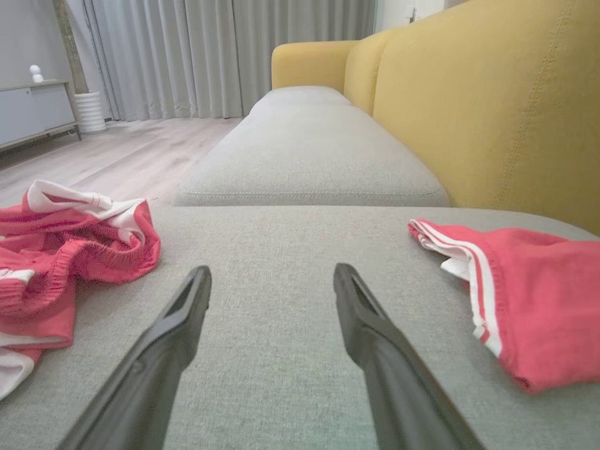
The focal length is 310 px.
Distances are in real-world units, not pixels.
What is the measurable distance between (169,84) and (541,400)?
4.119 meters

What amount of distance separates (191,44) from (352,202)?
11.749 ft

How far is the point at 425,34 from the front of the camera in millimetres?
926

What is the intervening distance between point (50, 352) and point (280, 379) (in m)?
0.160

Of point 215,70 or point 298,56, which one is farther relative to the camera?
point 215,70

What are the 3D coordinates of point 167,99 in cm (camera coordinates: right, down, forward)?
(-156.8, -148.1, 360.7)

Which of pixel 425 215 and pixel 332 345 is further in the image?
pixel 425 215

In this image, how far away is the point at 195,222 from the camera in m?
0.375

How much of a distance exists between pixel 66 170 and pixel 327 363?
2374 millimetres

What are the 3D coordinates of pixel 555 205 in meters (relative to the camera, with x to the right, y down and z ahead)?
(0.421, -0.032, 0.545)

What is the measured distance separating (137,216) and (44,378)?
153mm

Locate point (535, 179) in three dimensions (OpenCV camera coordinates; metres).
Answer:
(0.381, -0.073, 0.538)

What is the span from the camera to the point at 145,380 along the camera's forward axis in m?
0.062

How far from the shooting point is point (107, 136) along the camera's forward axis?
288.7 cm

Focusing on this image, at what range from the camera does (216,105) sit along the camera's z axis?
3.668 metres

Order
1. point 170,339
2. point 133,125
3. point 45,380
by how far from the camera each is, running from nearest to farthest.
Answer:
point 170,339
point 45,380
point 133,125

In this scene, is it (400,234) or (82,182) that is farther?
(82,182)

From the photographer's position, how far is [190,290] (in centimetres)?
9.2

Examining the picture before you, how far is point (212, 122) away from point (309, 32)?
4.503 feet

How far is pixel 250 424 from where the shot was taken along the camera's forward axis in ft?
0.520

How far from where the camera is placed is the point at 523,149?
1.740 ft

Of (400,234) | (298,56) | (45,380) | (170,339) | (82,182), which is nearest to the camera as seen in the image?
(170,339)

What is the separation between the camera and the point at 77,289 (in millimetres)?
242
